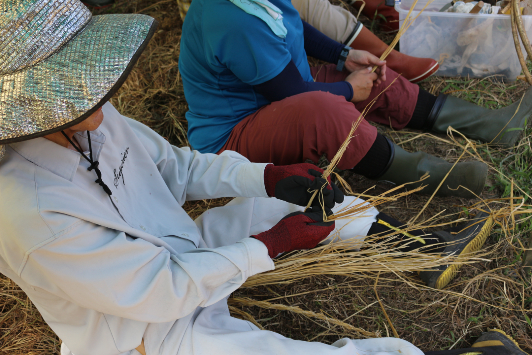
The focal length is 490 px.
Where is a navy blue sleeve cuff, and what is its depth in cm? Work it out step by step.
Pixel: (299, 85)
Opposite edges: (254, 85), (352, 88)
Apparent size = sqrt((352 - 254)^2 + (88 - 85)^2) = 98 px
True size ≈ 26.6 cm
Distance from the camera = focal length * true size / apparent size = 490 * 26.6 / 98 = 133.0 cm
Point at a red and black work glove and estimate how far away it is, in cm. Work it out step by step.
Pixel: (296, 232)
Opposite edges: (252, 237), (333, 221)
Apparent size = sqrt((333 - 252)^2 + (237 - 221)^2) = 83 px
True size ≈ 18.6 cm
Distance from the camera = focal length * true size / apparent size = 490 * 18.6 / 83 = 109.8 cm
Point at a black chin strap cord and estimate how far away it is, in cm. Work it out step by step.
Pixel: (91, 162)
Opposite edges: (62, 130), (110, 194)
Apparent size = sqrt((110 - 62)^2 + (194 - 130)^2) = 80 px
True size ≈ 15.7 cm
Distance from the camera = focal length * true size / apparent size = 490 * 15.7 / 80 = 96.2 cm
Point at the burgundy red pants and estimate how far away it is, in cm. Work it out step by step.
Pixel: (322, 122)
Opposite edges: (218, 152), (416, 98)
Apparent size = sqrt((416 - 218)^2 + (152 - 98)^2) = 205 px
True size ≈ 55.2 cm
Distance from the camera = focal length * true size / apparent size = 490 * 55.2 / 205 = 131.9 cm
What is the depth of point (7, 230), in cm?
85.8
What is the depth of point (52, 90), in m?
0.797
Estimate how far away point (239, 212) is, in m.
1.239
